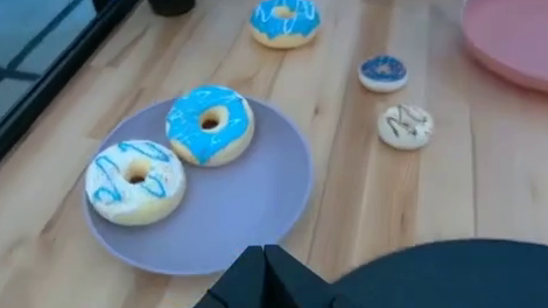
The real width of the small cream donut seen at (137,181) is roughly 0.082 m.
A gripper closing on the small blue sprinkled donut seen at (383,71) needs an opening of about 0.048 m.
Looking at the lavender plate seen at (240,210) and the small blue sprinkled donut seen at (383,71), the camera sits closer to the lavender plate.
The small cream donut seen at (137,181) and the small blue sprinkled donut seen at (383,71) sit about 0.279 m from each other.
